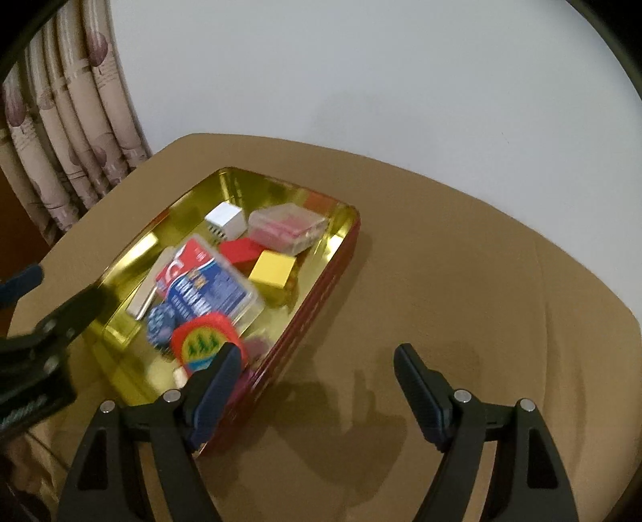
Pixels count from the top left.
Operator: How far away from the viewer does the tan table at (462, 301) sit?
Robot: around 21.2 centimetres
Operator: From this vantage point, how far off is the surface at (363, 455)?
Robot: around 14.3 centimetres
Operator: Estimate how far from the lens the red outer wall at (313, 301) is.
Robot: around 18.0 centimetres
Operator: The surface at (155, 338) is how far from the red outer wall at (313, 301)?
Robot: around 13.3 centimetres
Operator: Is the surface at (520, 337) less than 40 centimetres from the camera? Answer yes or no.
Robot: yes
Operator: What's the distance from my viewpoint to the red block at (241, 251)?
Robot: around 22.1 centimetres
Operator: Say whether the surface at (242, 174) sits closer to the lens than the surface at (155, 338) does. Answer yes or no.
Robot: no
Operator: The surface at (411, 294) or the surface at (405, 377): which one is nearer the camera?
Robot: the surface at (405, 377)
